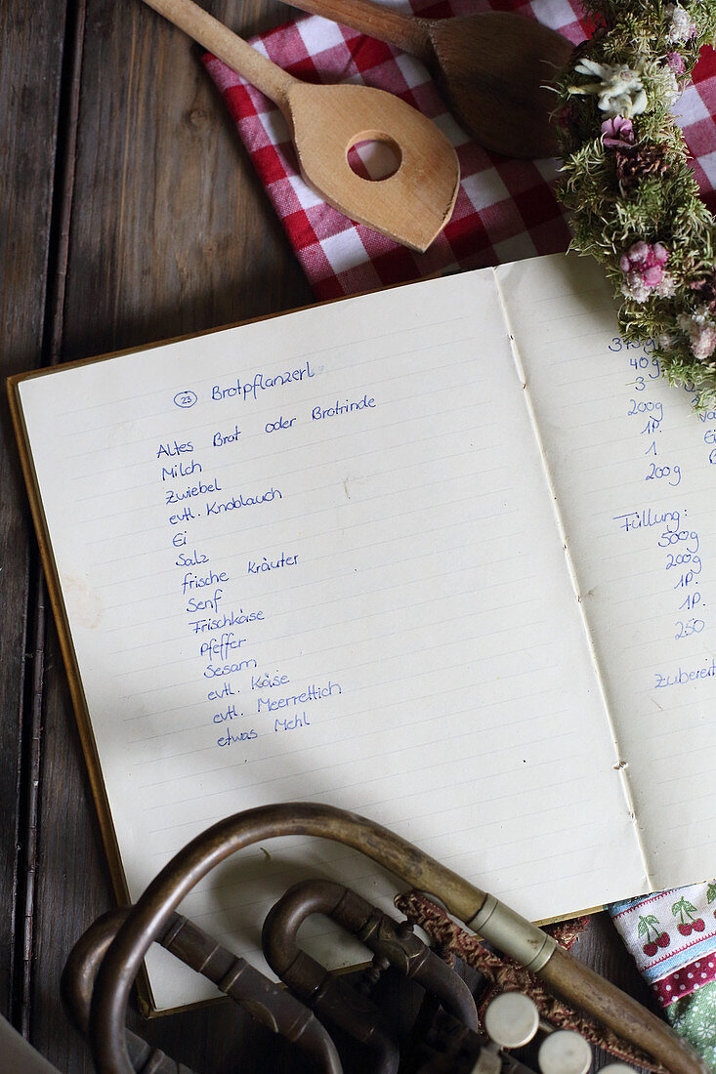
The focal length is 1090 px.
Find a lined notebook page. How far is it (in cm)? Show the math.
Location: (331, 603)
Opposite edges: (181, 346), (530, 915)
Size in pixels = √((530 − 181)² + (915 − 346)²) = 668 px
Real size ≈ 20.5 cm
Depth = focal length × real size ÷ size in pixels = 1090 × 20.5 ÷ 668 = 33.5 cm
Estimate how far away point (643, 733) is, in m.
0.33
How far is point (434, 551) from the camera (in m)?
0.34
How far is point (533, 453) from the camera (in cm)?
33.6
